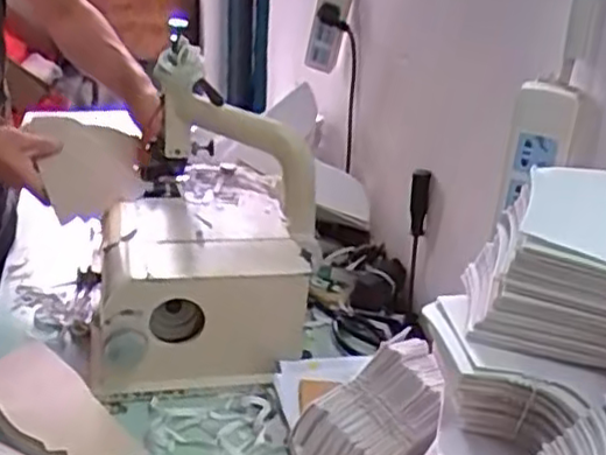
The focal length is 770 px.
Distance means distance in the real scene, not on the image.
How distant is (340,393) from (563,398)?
25.9cm

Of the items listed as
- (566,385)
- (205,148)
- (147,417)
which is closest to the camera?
(566,385)

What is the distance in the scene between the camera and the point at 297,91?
1.40 meters

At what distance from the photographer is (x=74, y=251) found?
3.665ft

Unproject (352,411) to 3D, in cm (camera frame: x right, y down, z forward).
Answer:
(4.5, 16.7, 70.0)

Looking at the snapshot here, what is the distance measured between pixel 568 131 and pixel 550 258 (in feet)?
0.75

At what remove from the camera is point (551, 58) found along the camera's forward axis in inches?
26.56

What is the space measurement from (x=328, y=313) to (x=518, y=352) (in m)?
0.51

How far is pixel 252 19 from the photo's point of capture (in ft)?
8.68

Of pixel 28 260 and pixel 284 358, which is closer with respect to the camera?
pixel 284 358

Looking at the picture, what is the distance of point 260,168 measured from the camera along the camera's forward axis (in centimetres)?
103.2

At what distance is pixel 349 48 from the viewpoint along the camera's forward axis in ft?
3.87

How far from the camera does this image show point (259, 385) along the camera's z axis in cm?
85.2

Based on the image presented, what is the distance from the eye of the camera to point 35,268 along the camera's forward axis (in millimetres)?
1136

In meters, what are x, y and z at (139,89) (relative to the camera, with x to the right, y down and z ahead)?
(-0.226, -0.191, 1.074)

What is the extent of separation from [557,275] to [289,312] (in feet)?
1.42

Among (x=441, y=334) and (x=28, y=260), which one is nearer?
(x=441, y=334)

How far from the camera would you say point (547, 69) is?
710 mm

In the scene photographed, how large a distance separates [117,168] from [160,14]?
1.73 meters

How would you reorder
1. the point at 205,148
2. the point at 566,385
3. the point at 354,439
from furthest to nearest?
the point at 205,148, the point at 354,439, the point at 566,385

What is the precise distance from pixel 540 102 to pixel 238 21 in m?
2.21

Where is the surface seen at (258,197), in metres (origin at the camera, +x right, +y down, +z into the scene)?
(-0.058, -0.039, 1.010)
